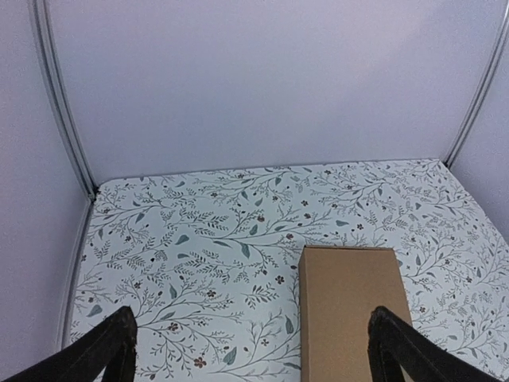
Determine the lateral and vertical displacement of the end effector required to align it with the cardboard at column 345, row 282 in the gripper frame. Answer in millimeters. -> right 154 / down 230
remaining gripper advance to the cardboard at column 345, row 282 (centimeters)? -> 24.9
